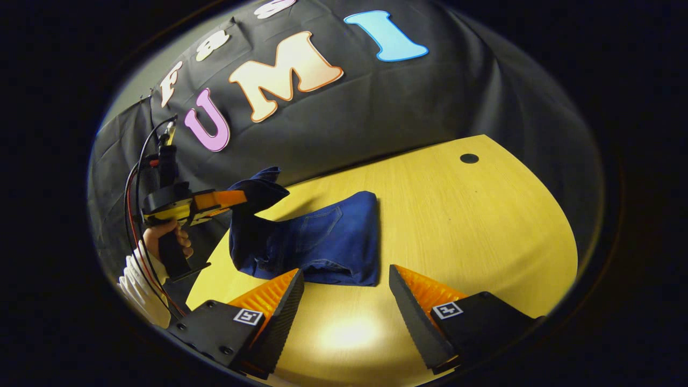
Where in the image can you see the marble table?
no marble table in this image

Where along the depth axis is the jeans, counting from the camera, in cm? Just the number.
34.9

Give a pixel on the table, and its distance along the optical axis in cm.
column 484, row 226, 23.2 cm

